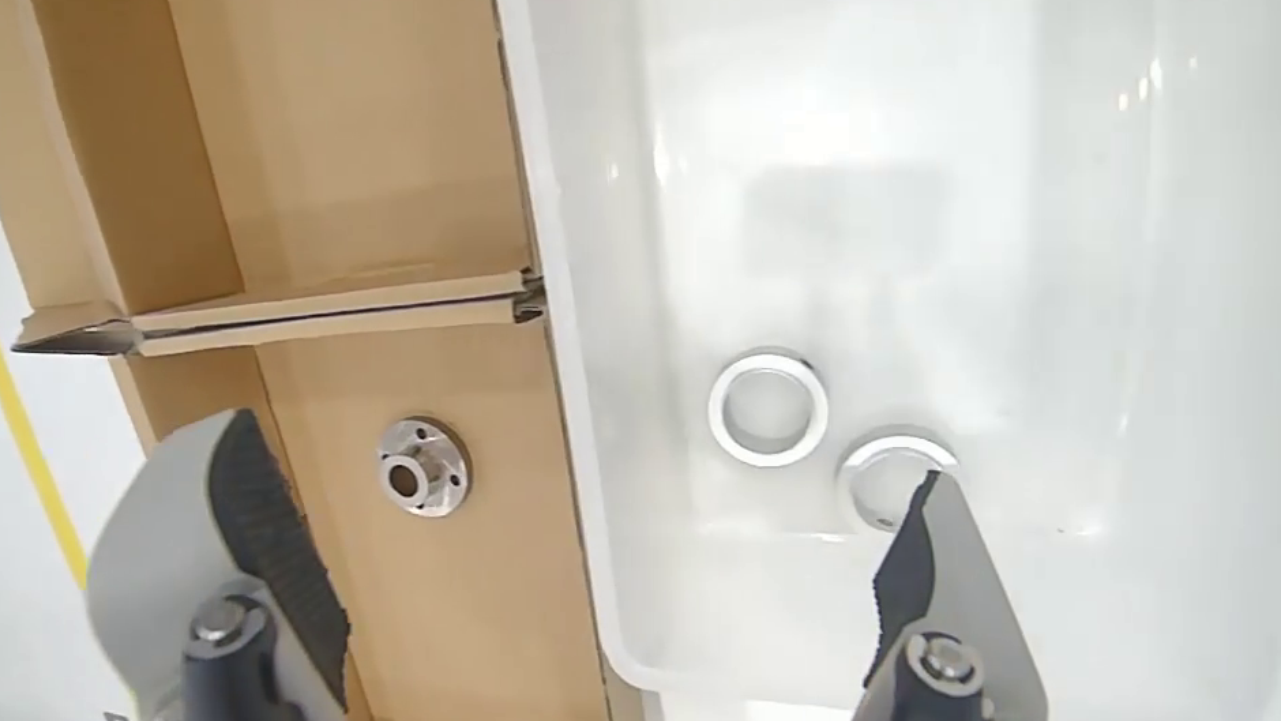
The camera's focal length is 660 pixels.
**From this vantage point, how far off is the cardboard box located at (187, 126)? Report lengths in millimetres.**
around 328mm

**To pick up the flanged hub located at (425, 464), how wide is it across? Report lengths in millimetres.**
around 47mm

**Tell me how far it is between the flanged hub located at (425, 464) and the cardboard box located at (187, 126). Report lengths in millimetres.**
around 215mm

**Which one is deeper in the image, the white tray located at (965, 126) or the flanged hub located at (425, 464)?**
the flanged hub

